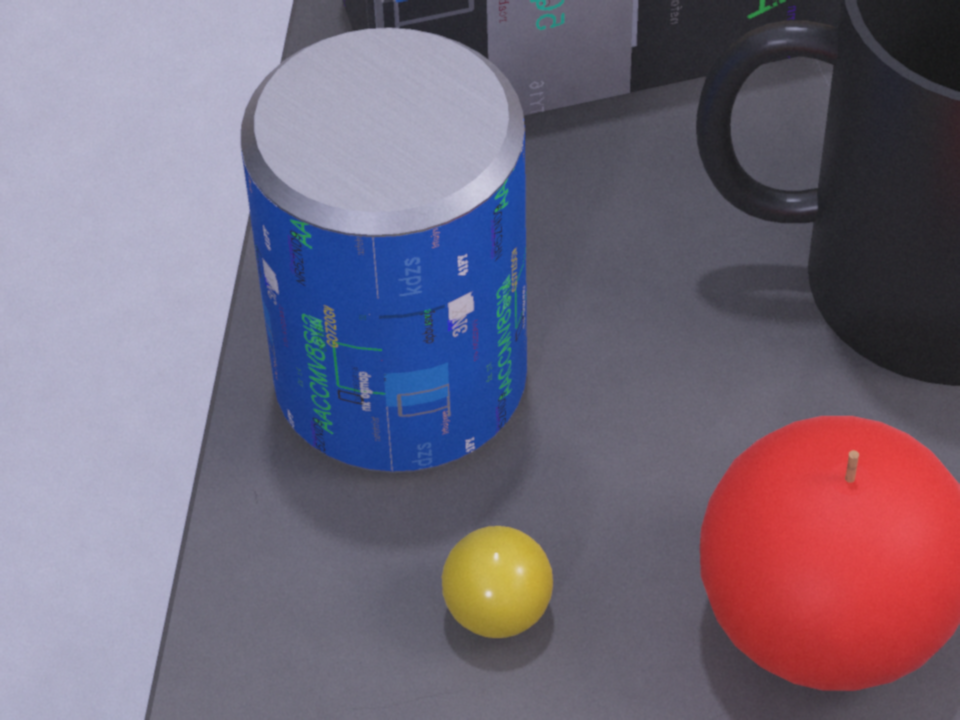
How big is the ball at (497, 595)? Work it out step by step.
Actual size ≈ 2.9 cm
Endpoints: (497, 526), (497, 637)
Apparent size = 637 − 526 = 111 px
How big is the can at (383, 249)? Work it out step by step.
Actual size ≈ 12.6 cm
Endpoints: (381, 28), (387, 472)
Apparent size = √((387 − 381)² + (472 − 28)²) = 444 px
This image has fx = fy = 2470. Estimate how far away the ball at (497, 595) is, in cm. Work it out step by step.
Distance = focal length × actual size / apparent size = 2470 × 2.9 / 111 = 64.5 cm
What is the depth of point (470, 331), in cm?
66.0
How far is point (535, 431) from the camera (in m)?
0.712
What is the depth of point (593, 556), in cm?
68.5
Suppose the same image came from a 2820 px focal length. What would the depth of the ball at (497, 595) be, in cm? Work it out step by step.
Distance = focal length × actual size / apparent size = 2820 × 2.9 / 111 = 73.7 cm
